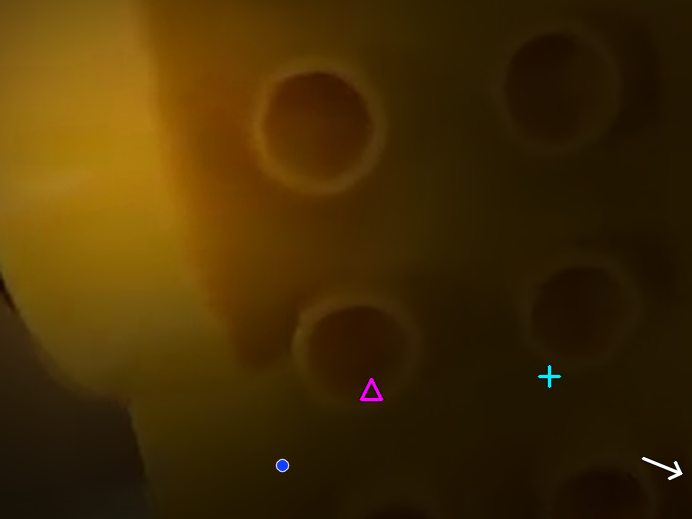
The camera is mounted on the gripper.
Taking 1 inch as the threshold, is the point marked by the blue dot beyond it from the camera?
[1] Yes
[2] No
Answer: [1]
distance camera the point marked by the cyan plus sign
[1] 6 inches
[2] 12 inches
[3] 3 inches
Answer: [3]
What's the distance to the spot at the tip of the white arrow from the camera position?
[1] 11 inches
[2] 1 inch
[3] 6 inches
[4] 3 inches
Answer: [4]
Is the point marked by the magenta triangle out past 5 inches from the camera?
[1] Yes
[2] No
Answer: [2]
